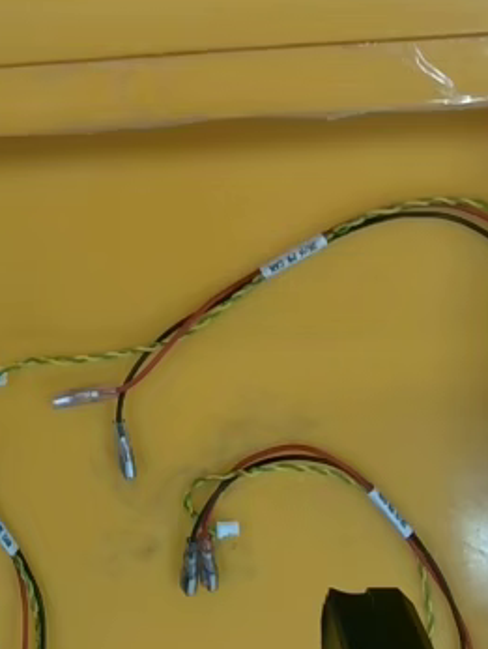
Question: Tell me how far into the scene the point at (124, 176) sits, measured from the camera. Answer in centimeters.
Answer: 23.3 cm

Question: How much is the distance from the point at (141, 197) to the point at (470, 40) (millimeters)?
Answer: 111 mm

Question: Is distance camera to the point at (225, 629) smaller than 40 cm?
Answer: yes

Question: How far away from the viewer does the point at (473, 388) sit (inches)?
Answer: 10.8 in

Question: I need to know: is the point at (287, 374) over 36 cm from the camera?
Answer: no

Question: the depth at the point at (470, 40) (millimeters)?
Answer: 170 mm

